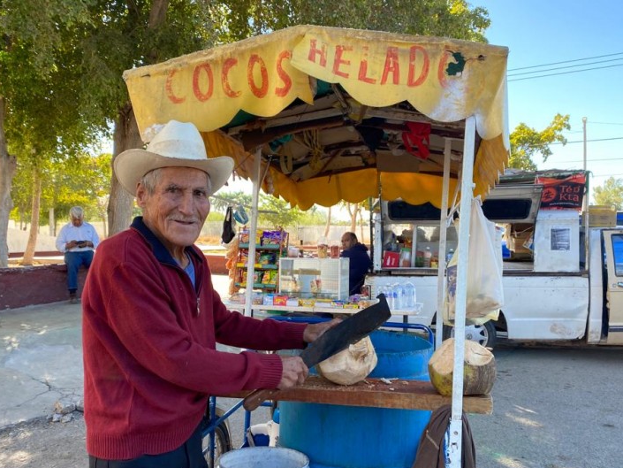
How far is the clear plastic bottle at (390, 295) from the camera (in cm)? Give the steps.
Endpoints: (386, 284), (393, 310)
Actual span ≈ 35.3 cm
Span in pixels = sqrt((393 - 386)^2 + (310 - 284)^2) = 27 px
Focal length ≈ 490 px
Distance from the camera = focal length * actual span / span in pixels = 490 * 35.3 / 27 = 640.6 cm
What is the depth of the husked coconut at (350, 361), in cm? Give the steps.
Endpoints: (320, 376), (373, 344)
Actual span ≈ 29.0 cm
Span in pixels = sqrt((373 - 320)^2 + (376 - 344)^2) = 62 px
Distance from the camera = focal length * actual span / span in pixels = 490 * 29.0 / 62 = 229.2 cm
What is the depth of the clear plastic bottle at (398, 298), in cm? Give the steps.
Endpoints: (397, 283), (398, 309)
Actual span ≈ 34.9 cm
Span in pixels = sqrt((398 - 397)^2 + (309 - 283)^2) = 26 px
Distance from the camera = focal length * actual span / span in pixels = 490 * 34.9 / 26 = 657.7 cm
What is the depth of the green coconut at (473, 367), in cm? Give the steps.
Endpoints: (428, 367), (495, 367)
Actual span ≈ 29.9 cm
Span in pixels = 495 - 428 = 67 px
Distance from the camera = focal length * actual span / span in pixels = 490 * 29.9 / 67 = 218.7 cm
